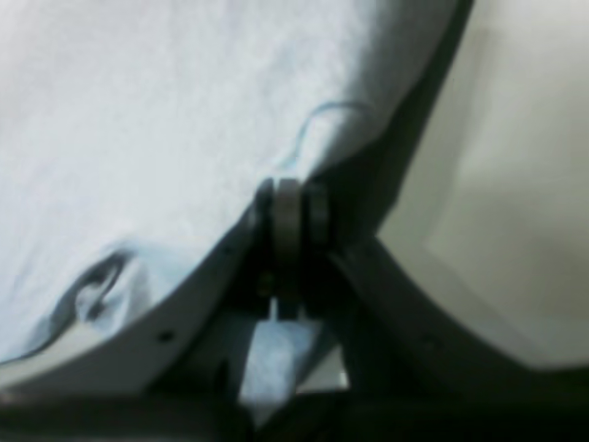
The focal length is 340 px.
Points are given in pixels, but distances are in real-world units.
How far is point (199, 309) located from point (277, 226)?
3.5 cm

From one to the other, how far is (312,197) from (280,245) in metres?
0.017

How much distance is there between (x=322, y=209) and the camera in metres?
0.096

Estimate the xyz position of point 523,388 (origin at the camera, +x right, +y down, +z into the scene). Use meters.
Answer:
(0.035, 0.025, 0.050)

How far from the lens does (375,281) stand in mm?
74

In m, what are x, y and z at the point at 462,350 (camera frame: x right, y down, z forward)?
(0.029, 0.022, 0.057)

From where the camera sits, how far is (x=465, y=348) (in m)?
0.058

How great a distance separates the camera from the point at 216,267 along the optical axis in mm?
80

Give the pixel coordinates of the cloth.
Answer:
(118,123)

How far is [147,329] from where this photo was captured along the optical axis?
6.2 cm

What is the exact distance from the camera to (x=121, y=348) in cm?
5.7

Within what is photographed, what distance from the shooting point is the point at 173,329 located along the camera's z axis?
0.061m

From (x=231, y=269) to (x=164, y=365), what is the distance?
2.8 centimetres

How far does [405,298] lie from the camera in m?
0.069
